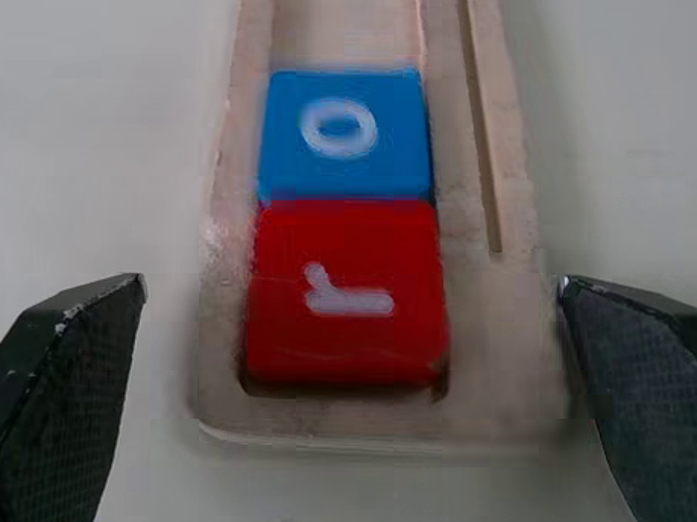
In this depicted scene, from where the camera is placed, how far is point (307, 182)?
106mm

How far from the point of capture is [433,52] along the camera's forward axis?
12.9 centimetres

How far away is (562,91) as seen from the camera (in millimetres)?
124

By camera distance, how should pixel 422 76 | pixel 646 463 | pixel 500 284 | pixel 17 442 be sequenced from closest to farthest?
pixel 17 442 < pixel 646 463 < pixel 500 284 < pixel 422 76

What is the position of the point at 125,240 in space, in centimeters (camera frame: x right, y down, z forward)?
(-4.2, -0.4, 11.0)

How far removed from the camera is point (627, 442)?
0.083m

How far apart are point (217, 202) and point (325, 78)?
0.033m

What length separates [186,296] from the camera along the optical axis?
0.343ft

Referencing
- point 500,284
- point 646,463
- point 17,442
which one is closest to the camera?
point 17,442

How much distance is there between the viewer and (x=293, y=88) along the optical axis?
0.117 metres

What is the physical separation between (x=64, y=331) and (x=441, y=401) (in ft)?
0.183

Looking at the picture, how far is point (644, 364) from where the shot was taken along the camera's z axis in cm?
8.0

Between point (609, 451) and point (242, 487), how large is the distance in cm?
5.4

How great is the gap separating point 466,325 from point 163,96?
0.079 m

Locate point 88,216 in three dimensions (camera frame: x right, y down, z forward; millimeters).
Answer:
(-50, -9, 111)

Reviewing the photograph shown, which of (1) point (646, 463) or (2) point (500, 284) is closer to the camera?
(1) point (646, 463)

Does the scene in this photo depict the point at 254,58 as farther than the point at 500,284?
Yes

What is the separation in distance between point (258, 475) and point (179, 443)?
1.3 centimetres

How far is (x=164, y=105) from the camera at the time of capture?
12.4cm

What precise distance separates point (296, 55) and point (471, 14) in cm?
4.0

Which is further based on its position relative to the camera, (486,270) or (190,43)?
(190,43)

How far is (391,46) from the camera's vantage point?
0.134m

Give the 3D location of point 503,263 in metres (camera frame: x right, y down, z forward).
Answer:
(0.026, 0.000, 0.106)
